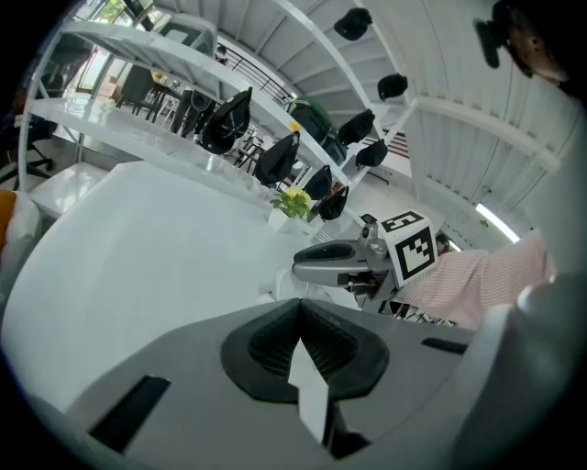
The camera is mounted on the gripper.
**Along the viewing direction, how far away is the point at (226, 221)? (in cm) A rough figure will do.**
31 centimetres.

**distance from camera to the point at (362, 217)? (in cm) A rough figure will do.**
That's 221 centimetres.

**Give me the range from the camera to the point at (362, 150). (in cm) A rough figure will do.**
Somewhere near 73 centimetres.

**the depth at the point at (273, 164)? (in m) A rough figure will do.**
It's about 0.52 metres away.

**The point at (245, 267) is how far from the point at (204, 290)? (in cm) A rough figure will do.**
About 9 centimetres.

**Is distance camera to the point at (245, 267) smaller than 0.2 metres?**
No

